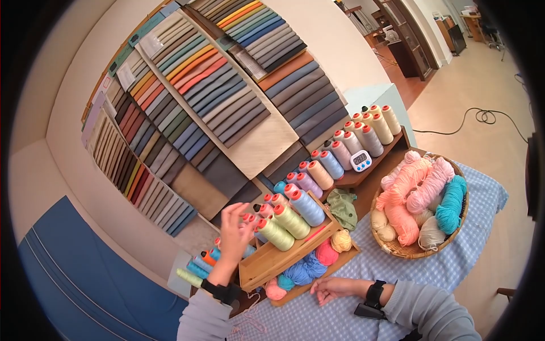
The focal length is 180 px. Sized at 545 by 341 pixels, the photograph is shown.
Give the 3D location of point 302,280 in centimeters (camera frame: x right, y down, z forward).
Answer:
(8.3, 29.6, 42.9)

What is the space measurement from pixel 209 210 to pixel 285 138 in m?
0.38

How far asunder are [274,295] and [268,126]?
52.4 centimetres

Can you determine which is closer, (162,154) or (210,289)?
(210,289)

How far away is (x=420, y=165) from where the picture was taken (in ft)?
1.06

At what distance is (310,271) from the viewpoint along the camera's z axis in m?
0.43

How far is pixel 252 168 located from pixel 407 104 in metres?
2.11

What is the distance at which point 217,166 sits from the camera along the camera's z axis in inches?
22.03

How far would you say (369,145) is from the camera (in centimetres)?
50.4

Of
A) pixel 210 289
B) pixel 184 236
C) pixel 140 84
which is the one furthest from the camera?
pixel 184 236

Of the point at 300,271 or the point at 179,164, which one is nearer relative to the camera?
the point at 300,271

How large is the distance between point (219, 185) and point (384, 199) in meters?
0.52

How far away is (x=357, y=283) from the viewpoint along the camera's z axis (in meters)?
0.31

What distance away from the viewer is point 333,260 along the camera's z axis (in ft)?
1.39

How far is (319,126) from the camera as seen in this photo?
59.5cm

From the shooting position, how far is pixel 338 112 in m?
0.58

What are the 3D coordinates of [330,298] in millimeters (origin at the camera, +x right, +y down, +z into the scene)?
(154, 329, 368)

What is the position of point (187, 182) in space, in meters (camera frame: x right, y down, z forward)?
(-0.307, 0.023, 0.570)

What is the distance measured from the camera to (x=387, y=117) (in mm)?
470

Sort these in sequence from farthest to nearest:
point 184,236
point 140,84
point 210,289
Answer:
point 184,236
point 140,84
point 210,289

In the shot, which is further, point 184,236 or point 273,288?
point 184,236

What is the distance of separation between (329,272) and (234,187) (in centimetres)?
41.8

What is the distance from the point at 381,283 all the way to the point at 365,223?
0.23 metres
